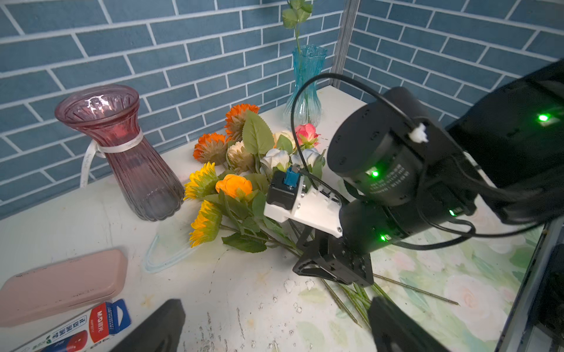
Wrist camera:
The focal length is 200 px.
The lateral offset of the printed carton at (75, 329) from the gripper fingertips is 280 mm to the left.
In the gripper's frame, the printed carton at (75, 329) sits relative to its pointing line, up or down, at 200 mm down.
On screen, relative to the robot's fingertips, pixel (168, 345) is lower.
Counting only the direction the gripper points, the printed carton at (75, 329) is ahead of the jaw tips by 100 mm.
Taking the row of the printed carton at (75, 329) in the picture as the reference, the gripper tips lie above it.
